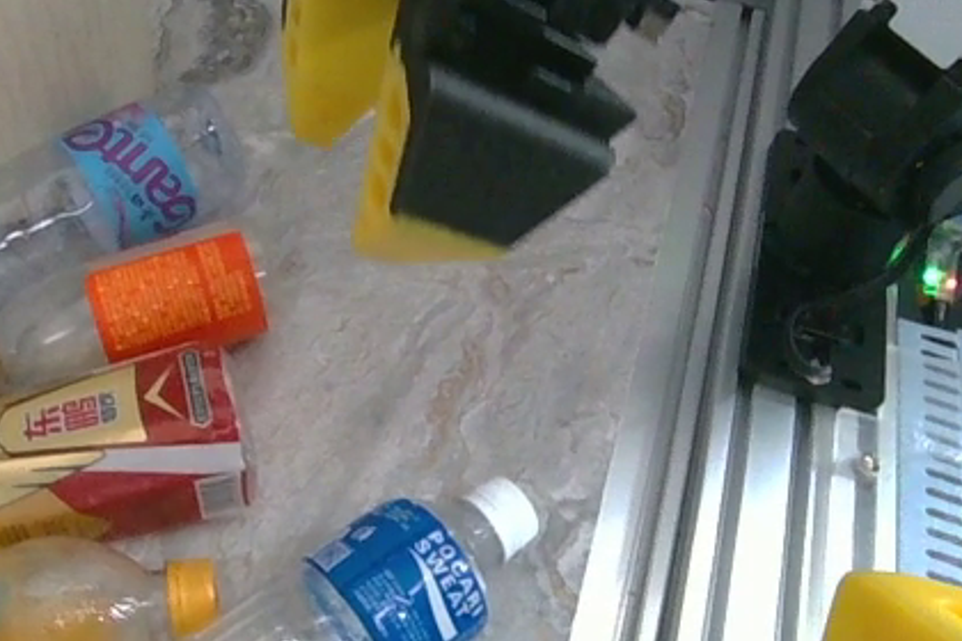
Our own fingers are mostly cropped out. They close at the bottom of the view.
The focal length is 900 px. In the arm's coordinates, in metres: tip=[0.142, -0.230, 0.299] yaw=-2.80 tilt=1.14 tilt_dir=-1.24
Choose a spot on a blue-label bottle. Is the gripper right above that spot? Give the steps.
Blue-label bottle: at (385, 594)
Where the gripper would land: below the image
Gap right in the image ≈ 0.010 m
Gap up in the image ≈ 0.089 m
Image right, in the arm's axes = (cos(yaw), sin(yaw)) = (cos(-2.80), sin(-2.80)) = (-0.942, -0.335)
Image up, in the arm's axes = (-sin(yaw), cos(yaw)) = (0.335, -0.942)
Move = gap right × image right + gap up × image up = 0.010 × (-0.942, -0.335) + 0.089 × (0.335, -0.942) = (0.020, -0.087) m
Target = tip + move = (0.142, -0.230) + (0.020, -0.087) = (0.162, -0.317) m
Distance to move = √(0.020² + (-0.087)²) = 0.089 m
Lined up (within 0.02 m)? 0.089 ≥ 0.02, so no
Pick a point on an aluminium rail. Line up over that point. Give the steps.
Aluminium rail: at (718, 424)
Where the gripper would land: below the image
Gap right in the image ≈ 0.178 m
Gap up in the image ≈ 0.202 m
Image right, in the arm's axes = (cos(yaw), sin(yaw)) = (cos(-2.80), sin(-2.80)) = (-0.942, -0.335)
Image up, in the arm's axes = (-sin(yaw), cos(yaw)) = (0.335, -0.942)
Move = gap right × image right + gap up × image up = 0.178 × (-0.942, -0.335) + 0.202 × (0.335, -0.942) = (-0.100, -0.250) m
Target = tip + move = (0.142, -0.230) + (-0.100, -0.250) = (0.042, -0.480) m
Distance to move = √((-0.100)² + (-0.250)²) = 0.269 m
Lined up before moving (within 0.02 m)? 0.269 ≥ 0.02, so no
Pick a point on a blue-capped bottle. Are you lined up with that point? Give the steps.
Blue-capped bottle: at (111, 181)
Where the gripper would land: below the image
Gap right in the image ≈ -0.124 m
Gap up in the image ≈ 0.288 m
Image right, in the arm's axes = (cos(yaw), sin(yaw)) = (cos(-2.80), sin(-2.80)) = (-0.942, -0.335)
Image up, in the arm's axes = (-sin(yaw), cos(yaw)) = (0.335, -0.942)
Move = gap right × image right + gap up × image up = -0.124 × (-0.942, -0.335) + 0.288 × (0.335, -0.942) = (0.213, -0.230) m
Target = tip + move = (0.142, -0.230) + (0.213, -0.230) = (0.355, -0.460) m
Distance to move = √(0.213² + (-0.230)²) = 0.313 m
Lined up (within 0.02 m)? 0.313 ≥ 0.02, so no
